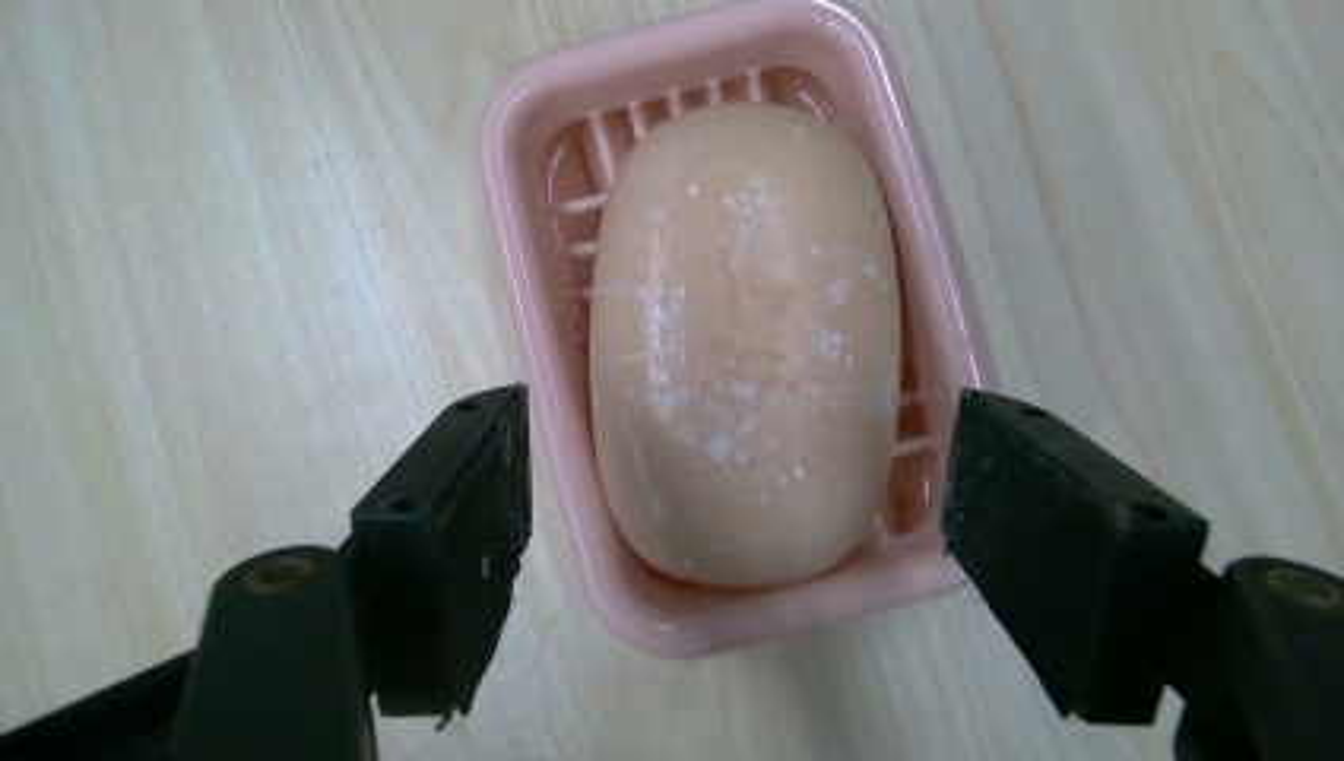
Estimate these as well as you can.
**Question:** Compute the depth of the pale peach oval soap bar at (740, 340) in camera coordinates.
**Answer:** 12.0 cm.

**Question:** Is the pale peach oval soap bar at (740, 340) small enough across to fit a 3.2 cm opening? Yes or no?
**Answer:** No.

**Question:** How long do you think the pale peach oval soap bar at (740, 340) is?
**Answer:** 8.9 cm.

